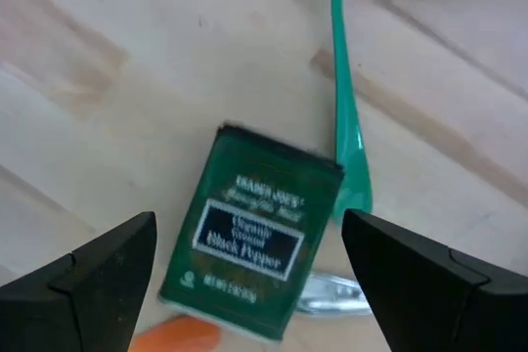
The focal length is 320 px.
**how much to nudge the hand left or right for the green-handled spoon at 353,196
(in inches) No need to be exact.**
Roughly 2 in to the right.

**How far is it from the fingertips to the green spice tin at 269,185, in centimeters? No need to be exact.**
Estimated at 3 cm.

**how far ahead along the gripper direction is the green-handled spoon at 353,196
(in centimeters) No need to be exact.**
Approx. 5 cm.

